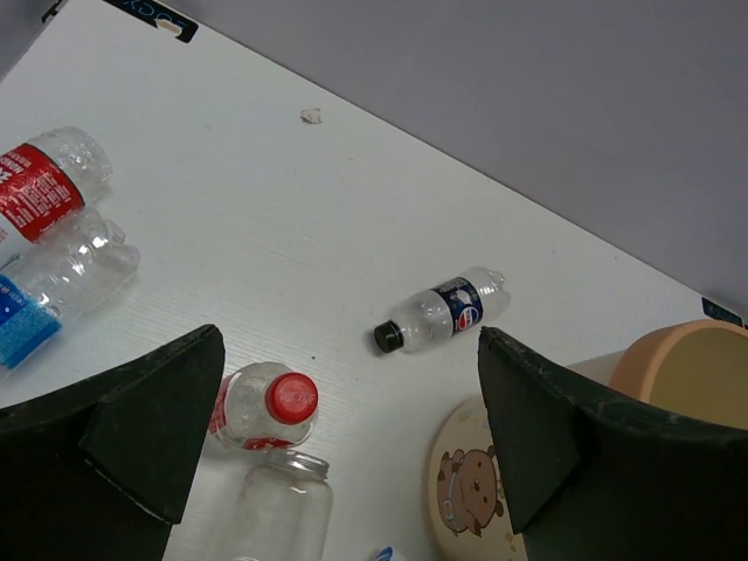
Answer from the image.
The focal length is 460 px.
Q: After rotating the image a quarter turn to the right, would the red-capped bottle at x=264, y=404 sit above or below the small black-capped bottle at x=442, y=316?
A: Above.
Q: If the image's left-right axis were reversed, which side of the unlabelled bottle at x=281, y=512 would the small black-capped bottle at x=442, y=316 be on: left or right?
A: Left.
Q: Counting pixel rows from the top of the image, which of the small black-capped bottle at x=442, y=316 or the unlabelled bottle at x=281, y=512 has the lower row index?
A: The small black-capped bottle.
